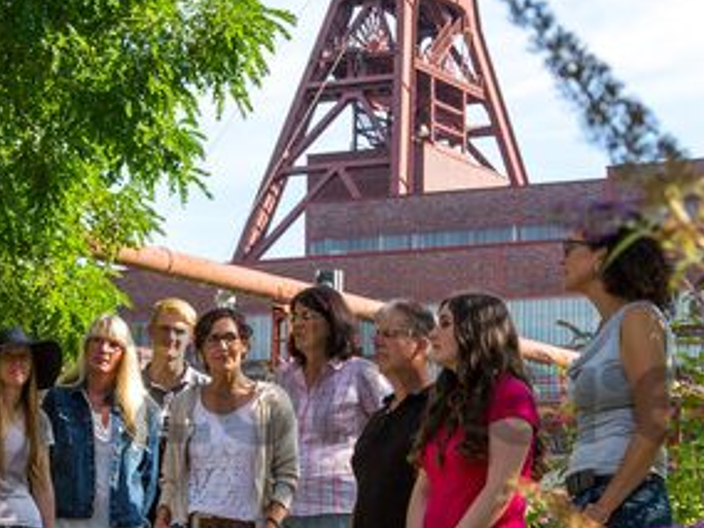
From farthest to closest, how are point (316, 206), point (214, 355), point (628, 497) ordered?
1. point (316, 206)
2. point (214, 355)
3. point (628, 497)

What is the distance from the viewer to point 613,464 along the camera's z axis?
537 centimetres

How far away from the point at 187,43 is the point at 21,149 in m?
1.48

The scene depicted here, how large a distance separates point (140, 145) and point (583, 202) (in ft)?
39.4

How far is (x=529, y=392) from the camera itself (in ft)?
19.0

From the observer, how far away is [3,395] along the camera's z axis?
7404mm

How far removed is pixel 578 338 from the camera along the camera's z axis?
7.95m

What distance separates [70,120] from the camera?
1382 centimetres

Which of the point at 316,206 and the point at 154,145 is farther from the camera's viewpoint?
the point at 316,206

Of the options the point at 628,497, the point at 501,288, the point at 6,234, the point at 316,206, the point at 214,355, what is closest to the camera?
the point at 628,497

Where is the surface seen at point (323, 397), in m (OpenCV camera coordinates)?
(-0.10, 0.49, 7.39)

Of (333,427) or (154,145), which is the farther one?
(154,145)

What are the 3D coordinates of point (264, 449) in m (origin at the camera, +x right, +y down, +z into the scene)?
(-0.31, 0.66, 7.26)

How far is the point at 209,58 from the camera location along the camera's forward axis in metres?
14.3

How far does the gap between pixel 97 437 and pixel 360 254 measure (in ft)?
179

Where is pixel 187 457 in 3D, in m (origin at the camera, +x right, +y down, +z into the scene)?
(-0.61, 0.71, 7.46)

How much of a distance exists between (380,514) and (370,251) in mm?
59152

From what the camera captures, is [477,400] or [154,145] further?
[154,145]

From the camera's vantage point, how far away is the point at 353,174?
75052 millimetres

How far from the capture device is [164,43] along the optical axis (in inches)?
558

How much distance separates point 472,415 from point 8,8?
8454 mm

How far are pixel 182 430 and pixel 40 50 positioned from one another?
258 inches

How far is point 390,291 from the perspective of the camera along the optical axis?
60847 millimetres
